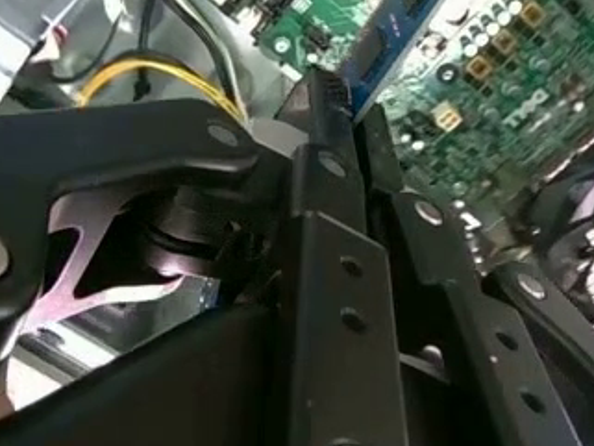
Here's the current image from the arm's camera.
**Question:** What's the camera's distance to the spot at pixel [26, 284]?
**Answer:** Around 7.4 centimetres.

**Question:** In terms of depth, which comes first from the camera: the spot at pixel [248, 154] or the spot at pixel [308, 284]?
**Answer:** The spot at pixel [308, 284].

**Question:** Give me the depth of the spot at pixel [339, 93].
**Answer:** Around 15.7 centimetres.

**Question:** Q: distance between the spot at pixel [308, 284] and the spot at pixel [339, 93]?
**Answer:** Around 7.8 centimetres.

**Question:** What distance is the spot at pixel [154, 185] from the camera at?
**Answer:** Around 10.3 centimetres.

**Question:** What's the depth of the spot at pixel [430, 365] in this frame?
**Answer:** Around 9.8 centimetres.

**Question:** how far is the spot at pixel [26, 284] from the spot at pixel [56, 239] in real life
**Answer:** Around 2.2 centimetres.

